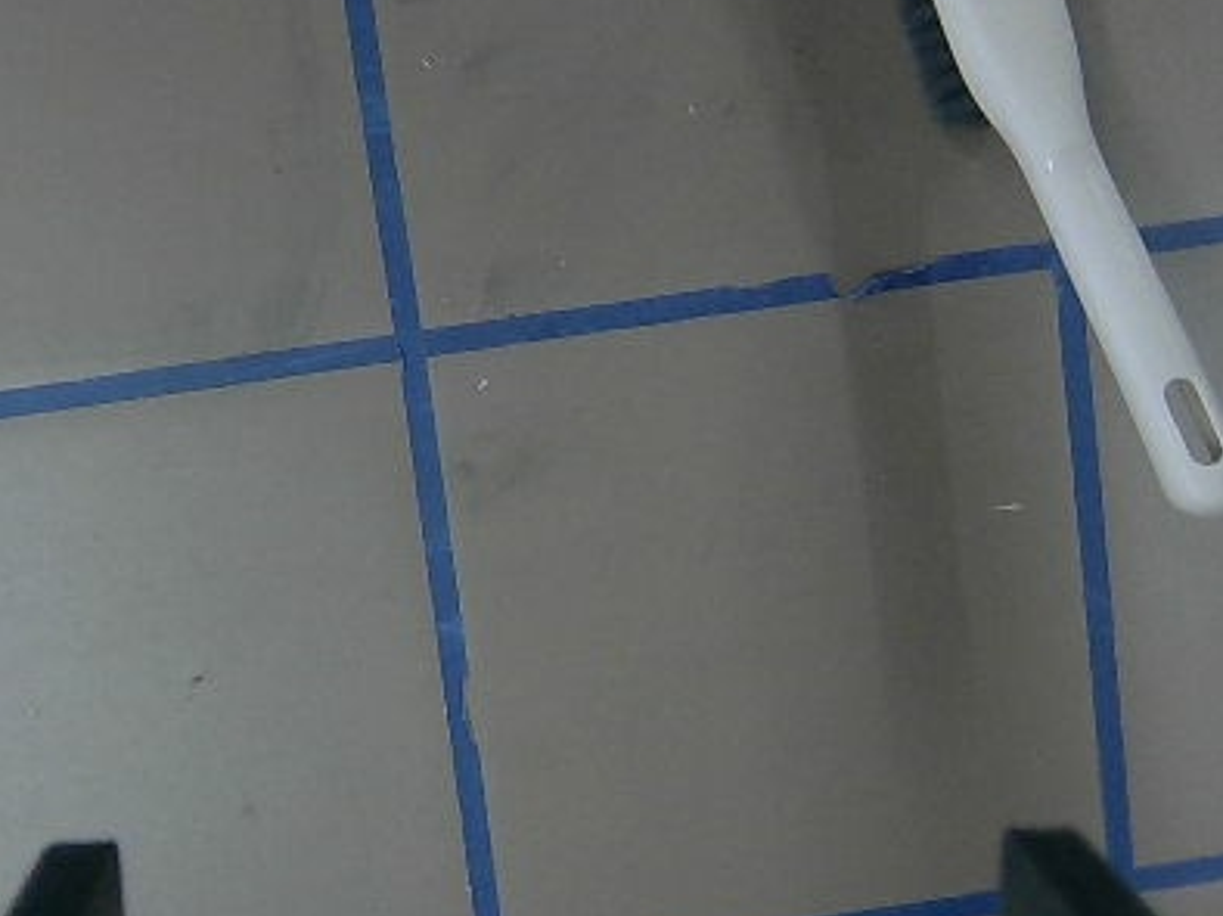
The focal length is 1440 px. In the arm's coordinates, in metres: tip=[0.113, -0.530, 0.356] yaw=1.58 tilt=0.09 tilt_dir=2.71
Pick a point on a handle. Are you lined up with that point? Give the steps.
Handle: at (1168, 392)
Going straight down, the gripper lands at: (453, 489)
Gap right in the image ≈ 0.215 m
Gap up in the image ≈ 0.033 m
Image right, in the arm's axes = (cos(yaw), sin(yaw)) = (cos(1.58), sin(1.58)) = (-0.009, 1.000)
Image up, in the arm's axes = (-sin(yaw), cos(yaw)) = (-1.000, -0.009)
Move = gap right · image right + gap up · image up = 0.215 · (-0.009, 1.000) + 0.033 · (-1.000, -0.009) = (-0.035, 0.215) m
Goal = tip + move = (0.113, -0.530) + (-0.035, 0.215) = (0.078, -0.315) m
Distance to move = √((-0.035)² + 0.215²) = 0.218 m
Lined up (within 0.02 m)? 0.218 ≥ 0.02, so no
